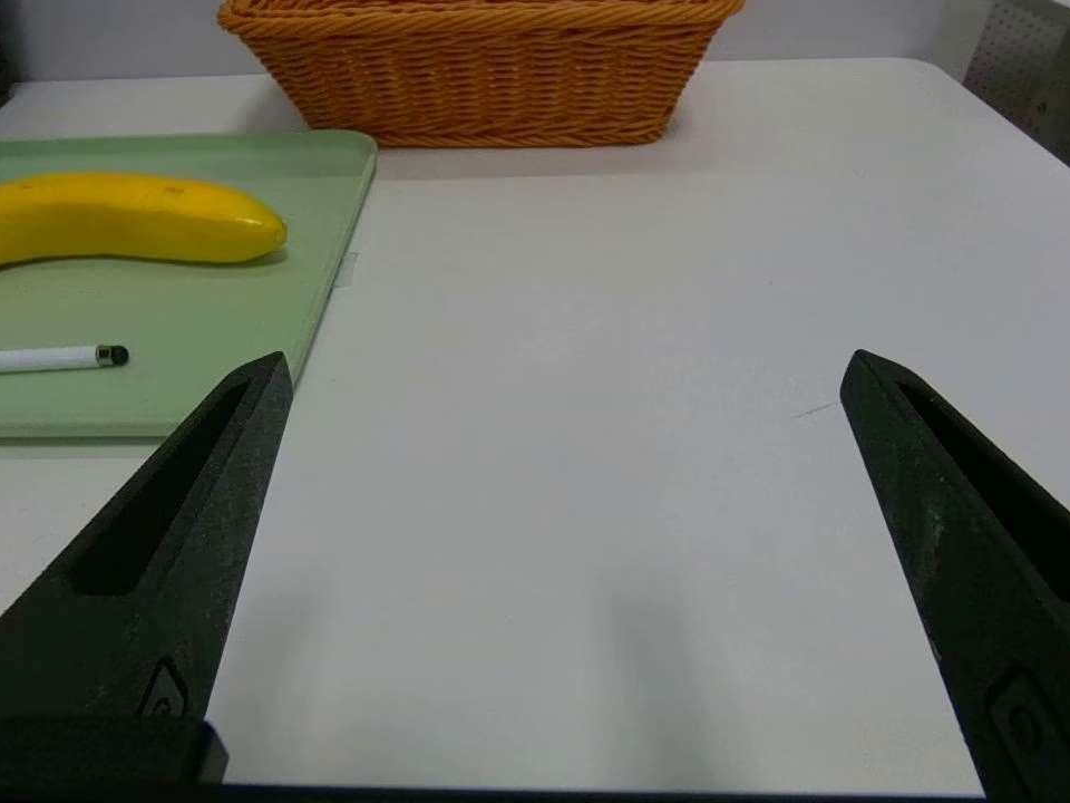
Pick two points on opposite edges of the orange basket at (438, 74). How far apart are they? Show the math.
True size ≈ 23.9 cm
Edges: (271, 73), (690, 73)
Apparent size = 690 − 271 = 419 px
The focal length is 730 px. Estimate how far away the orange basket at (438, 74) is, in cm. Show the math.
Distance = focal length × true size ÷ apparent size = 730 × 23.9 ÷ 419 = 41.6 cm
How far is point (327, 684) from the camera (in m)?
0.194
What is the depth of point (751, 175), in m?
0.411
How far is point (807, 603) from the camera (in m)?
0.207
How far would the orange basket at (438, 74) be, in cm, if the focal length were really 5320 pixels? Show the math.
Distance = focal length × true size ÷ apparent size = 5320 × 23.9 ÷ 419 = 303.5 cm
